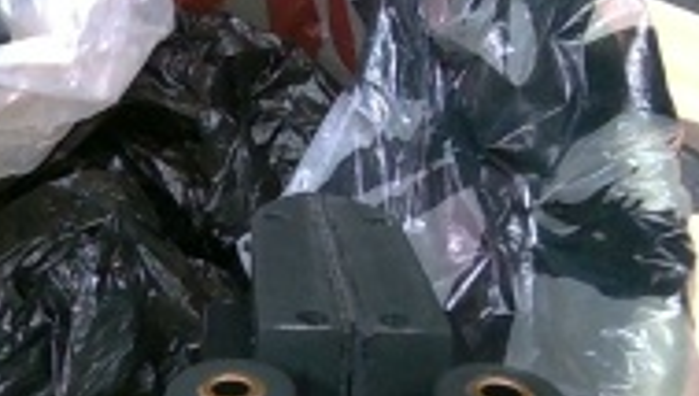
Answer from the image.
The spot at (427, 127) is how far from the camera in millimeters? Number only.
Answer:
137
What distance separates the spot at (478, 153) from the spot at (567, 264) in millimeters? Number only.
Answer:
23
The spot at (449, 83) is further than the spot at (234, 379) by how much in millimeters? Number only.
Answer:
70
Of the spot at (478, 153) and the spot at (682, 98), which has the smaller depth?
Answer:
spot at (478, 153)
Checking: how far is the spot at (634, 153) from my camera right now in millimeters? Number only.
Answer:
123
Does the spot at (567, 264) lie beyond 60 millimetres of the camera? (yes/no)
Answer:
Yes
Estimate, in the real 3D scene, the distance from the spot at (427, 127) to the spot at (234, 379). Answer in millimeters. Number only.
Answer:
76
